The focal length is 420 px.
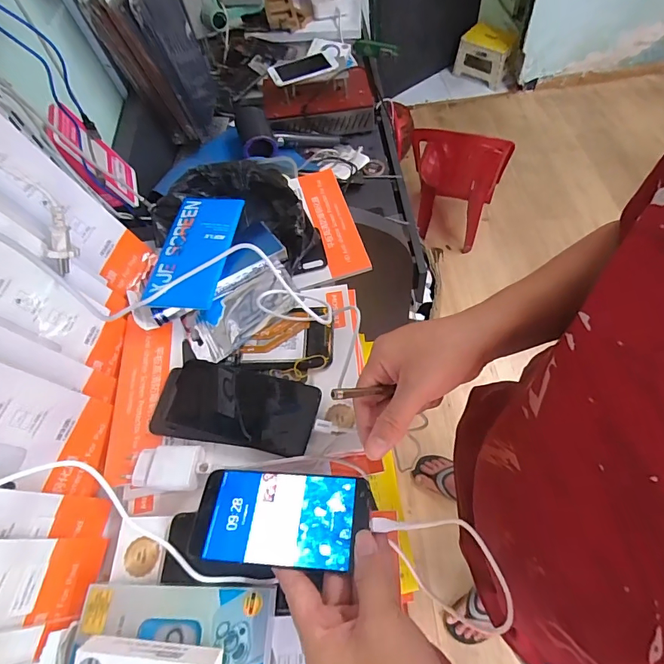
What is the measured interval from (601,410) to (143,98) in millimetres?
938

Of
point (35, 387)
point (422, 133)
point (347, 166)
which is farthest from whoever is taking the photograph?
point (422, 133)

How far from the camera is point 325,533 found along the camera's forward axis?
36.6 centimetres

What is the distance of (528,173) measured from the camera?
188.5 centimetres

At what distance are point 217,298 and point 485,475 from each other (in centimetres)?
35.1

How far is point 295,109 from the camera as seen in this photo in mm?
967

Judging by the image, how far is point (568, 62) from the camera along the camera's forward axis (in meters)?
1.919

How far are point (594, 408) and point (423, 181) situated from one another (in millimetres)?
1371

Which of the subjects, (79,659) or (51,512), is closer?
(79,659)

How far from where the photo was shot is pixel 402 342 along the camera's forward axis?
1.155 feet

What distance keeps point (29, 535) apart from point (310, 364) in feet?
0.938

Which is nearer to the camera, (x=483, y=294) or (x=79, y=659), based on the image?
(x=79, y=659)

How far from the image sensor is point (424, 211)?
1.605m

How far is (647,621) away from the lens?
0.217 meters

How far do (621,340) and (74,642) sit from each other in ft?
1.569

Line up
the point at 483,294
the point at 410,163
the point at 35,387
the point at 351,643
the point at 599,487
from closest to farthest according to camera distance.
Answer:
the point at 599,487
the point at 351,643
the point at 35,387
the point at 483,294
the point at 410,163

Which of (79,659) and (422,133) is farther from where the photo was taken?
(422,133)

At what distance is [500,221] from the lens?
5.796 feet

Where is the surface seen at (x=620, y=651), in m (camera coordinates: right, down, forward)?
(0.160, 0.174, 0.237)

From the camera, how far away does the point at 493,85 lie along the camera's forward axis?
6.882 ft

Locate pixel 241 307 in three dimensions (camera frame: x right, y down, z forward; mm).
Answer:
(-105, -33, 508)

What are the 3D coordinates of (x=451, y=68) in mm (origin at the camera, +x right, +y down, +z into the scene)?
(677, -1497, 2216)

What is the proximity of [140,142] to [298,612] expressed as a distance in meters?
0.887
